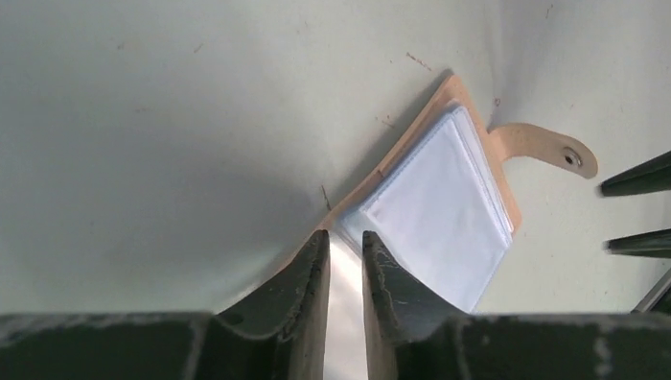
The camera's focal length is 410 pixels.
Q: In terms of depth, which comes first from the camera: the surface at (621, 15) or the surface at (427, 90)?
A: the surface at (427, 90)
Q: Say the depth of the surface at (593, 128). (in m)
A: 0.258 meters
Q: What depth does the camera see the surface at (438, 189) at? (in m)
A: 0.181 meters
Q: From the camera's point of view, is the surface at (599, 41) or the surface at (597, 218) farther away?
A: the surface at (597, 218)
